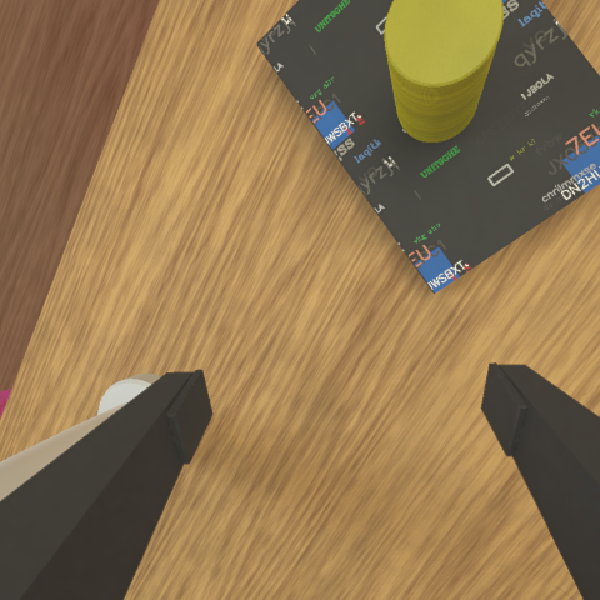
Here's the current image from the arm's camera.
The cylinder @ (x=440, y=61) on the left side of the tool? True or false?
false

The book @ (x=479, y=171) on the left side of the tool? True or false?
false

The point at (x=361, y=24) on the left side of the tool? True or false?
false

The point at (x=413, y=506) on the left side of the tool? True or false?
false

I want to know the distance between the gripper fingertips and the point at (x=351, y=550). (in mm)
275mm

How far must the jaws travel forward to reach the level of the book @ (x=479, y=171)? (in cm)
15.6cm

